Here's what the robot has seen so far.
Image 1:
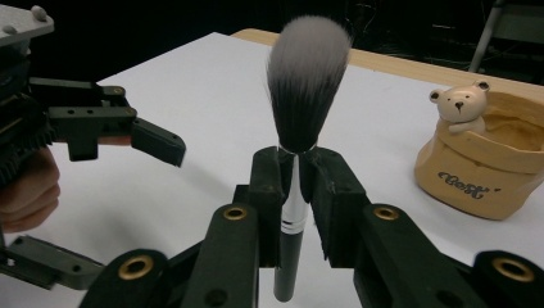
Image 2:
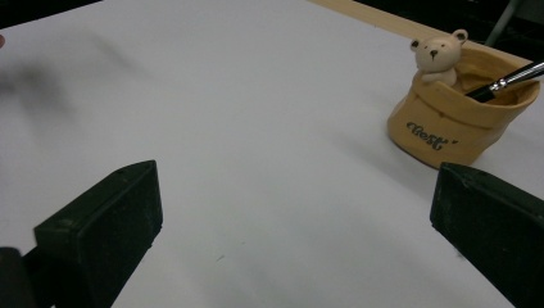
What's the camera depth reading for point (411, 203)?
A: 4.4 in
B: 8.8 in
B: 8.8 in
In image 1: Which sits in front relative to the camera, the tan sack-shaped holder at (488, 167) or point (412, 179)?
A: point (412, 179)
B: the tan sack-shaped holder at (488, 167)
B: the tan sack-shaped holder at (488, 167)
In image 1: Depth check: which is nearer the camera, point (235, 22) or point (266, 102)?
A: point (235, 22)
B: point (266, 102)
B: point (266, 102)
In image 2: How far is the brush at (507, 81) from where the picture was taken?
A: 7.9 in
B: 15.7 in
A: 7.9 in
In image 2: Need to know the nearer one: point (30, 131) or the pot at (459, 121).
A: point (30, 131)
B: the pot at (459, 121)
B: the pot at (459, 121)
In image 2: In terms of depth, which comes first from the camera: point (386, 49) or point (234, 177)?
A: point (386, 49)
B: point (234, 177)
B: point (234, 177)
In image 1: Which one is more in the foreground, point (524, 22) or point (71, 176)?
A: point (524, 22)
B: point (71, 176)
B: point (71, 176)
